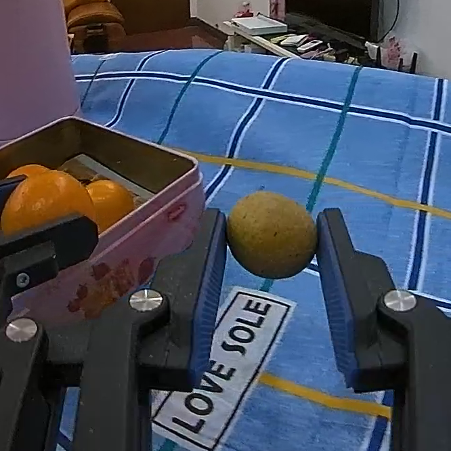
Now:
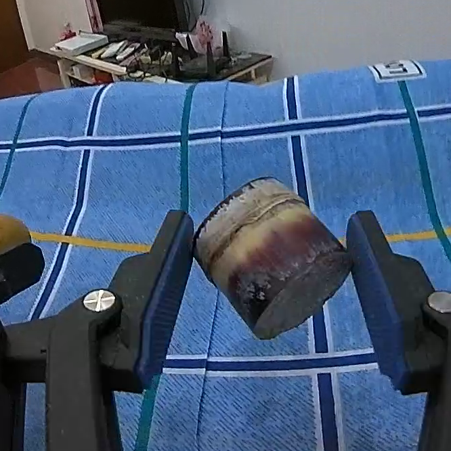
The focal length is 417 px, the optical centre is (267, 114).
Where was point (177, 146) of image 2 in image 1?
out of view
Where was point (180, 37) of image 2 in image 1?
[369, 46]
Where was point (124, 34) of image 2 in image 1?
[306, 28]
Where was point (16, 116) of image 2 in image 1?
[345, 81]
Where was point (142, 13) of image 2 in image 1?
[330, 13]
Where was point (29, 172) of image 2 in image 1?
[369, 136]
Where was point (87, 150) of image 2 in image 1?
[435, 132]
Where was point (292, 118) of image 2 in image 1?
out of view
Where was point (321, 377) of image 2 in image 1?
out of view
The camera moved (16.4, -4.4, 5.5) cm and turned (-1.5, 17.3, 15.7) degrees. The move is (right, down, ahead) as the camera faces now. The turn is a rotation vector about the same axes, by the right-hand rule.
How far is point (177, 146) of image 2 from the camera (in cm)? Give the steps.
Match in image 1: out of view, so can't triangulate
Depth ≈ 27.5 cm
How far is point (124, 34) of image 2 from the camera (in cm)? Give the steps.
Match in image 1: (306, 28)
Lens distortion: too large to triangulate
Depth ≈ 201.1 cm
